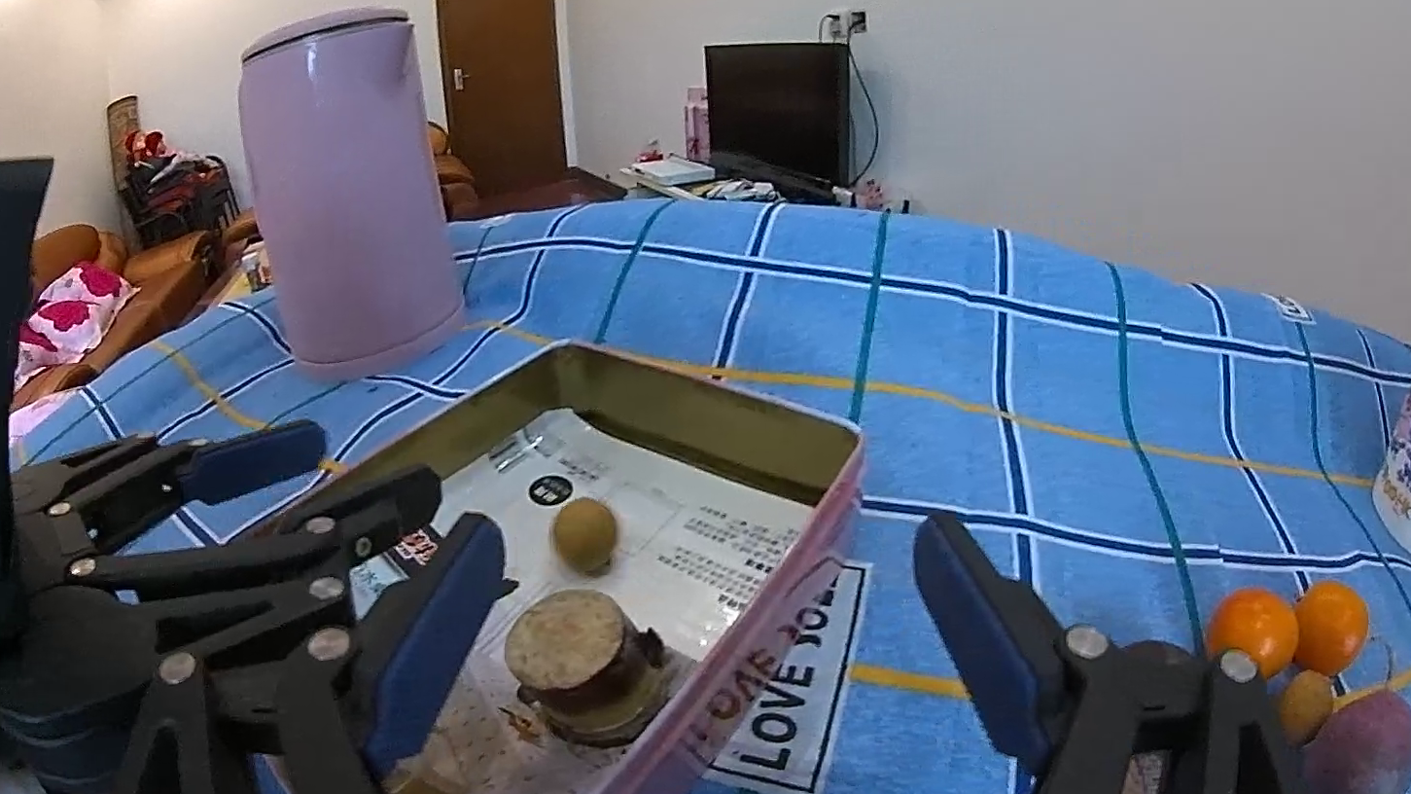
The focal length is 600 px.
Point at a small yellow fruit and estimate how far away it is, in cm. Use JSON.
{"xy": [584, 531], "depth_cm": 20.2}
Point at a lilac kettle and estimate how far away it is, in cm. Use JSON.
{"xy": [341, 167], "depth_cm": 29.0}
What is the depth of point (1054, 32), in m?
1.067
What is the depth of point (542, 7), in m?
3.748
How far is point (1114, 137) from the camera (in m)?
1.036
